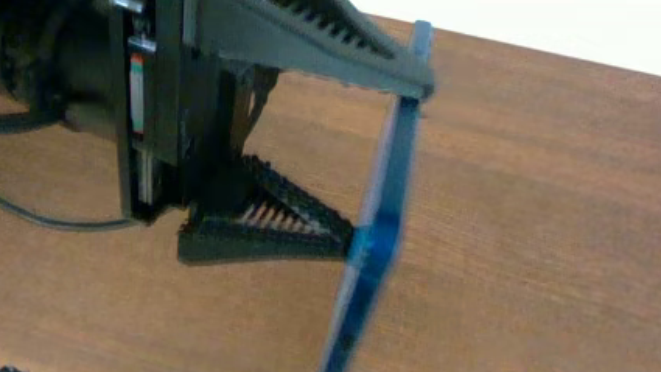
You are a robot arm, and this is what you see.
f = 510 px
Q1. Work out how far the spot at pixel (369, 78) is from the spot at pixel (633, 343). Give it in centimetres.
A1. 35.1 centimetres

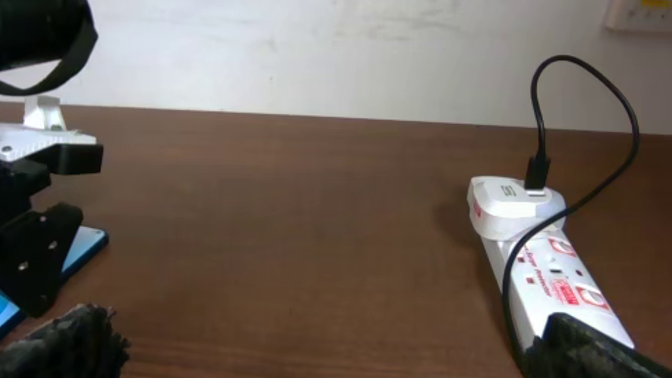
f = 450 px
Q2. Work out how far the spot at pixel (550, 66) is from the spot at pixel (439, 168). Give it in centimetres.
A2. 22.3 centimetres

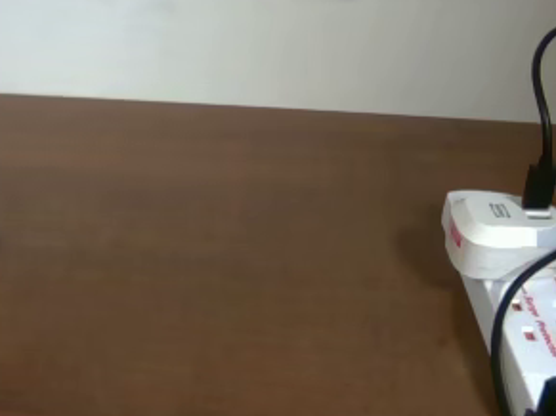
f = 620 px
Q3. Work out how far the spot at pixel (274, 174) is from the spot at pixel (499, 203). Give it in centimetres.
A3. 19.1 centimetres

